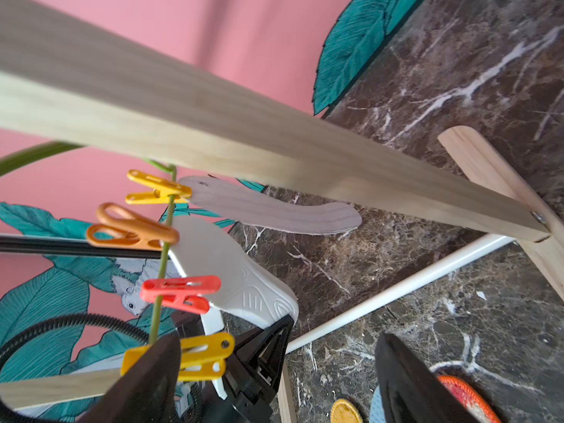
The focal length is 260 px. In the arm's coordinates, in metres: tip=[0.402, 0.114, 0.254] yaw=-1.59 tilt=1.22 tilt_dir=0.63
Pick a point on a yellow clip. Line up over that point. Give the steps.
Yellow clip: at (204, 351)
Where the gripper would land: (532, 328)
Error right in the image: about -0.078 m
Error up in the image: about -0.009 m
Image right, in the arm's axes = (cos(yaw), sin(yaw)) = (cos(-1.59), sin(-1.59)) = (-0.019, -1.000)
Image up, in the arm's axes = (-sin(yaw), cos(yaw)) = (1.000, -0.019)
Move = error right * image right + error up * image up = -0.078 * (-0.019, -1.000) + (-0.009) * (1.000, -0.019) = (-0.008, 0.078) m
New position = tip + move = (0.402, 0.114) + (-0.008, 0.078) = (0.394, 0.192) m
Distance to move = sqrt((-0.008)^2 + 0.078^2) = 0.078 m
Lined up already (within 0.02 m)? 0.078 >= 0.02, so no
